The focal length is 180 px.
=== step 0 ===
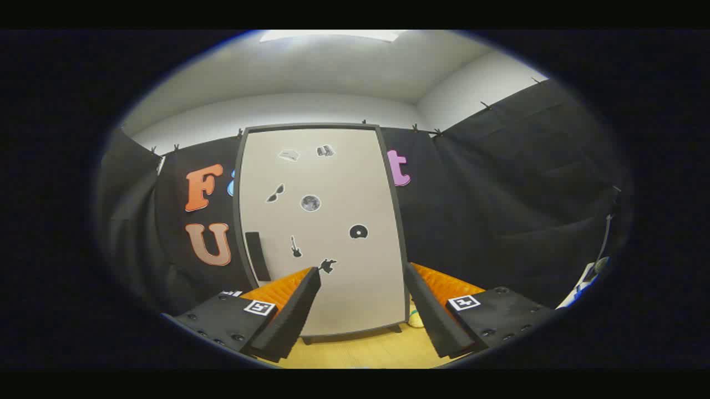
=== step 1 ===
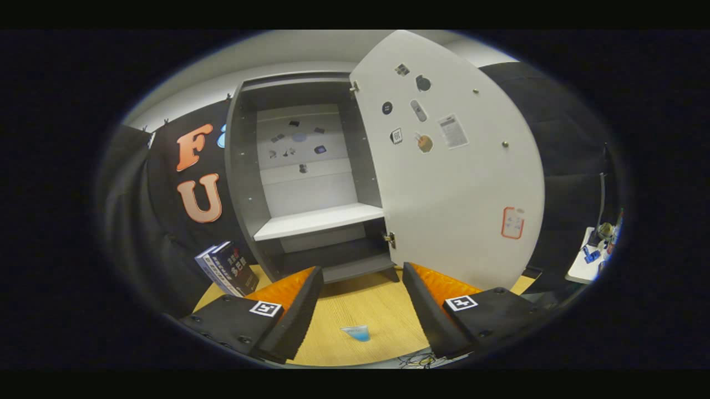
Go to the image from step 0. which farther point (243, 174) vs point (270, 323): point (243, 174)
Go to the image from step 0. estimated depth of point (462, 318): 6.1 centimeters
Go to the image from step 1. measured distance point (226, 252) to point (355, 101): 77.4 centimeters
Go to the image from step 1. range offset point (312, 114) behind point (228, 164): 33.7 centimeters
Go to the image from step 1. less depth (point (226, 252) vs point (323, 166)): point (226, 252)
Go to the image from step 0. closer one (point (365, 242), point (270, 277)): point (270, 277)
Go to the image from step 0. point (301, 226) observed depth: 39.8 centimeters
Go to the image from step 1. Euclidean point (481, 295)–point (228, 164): 52.1 centimeters
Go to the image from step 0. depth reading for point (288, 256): 37.5 centimeters
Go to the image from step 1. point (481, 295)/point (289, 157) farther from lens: point (289, 157)
